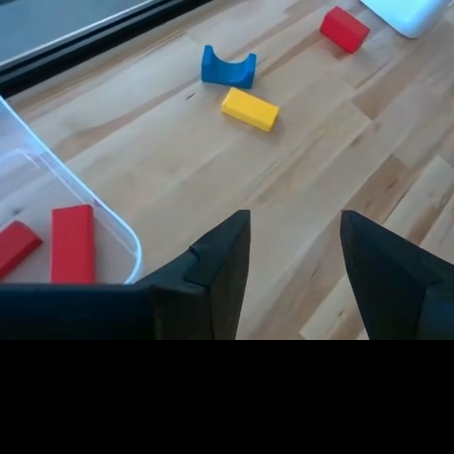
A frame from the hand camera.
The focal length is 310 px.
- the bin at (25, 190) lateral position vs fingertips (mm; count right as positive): -236
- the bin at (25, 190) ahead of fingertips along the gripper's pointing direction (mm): 157
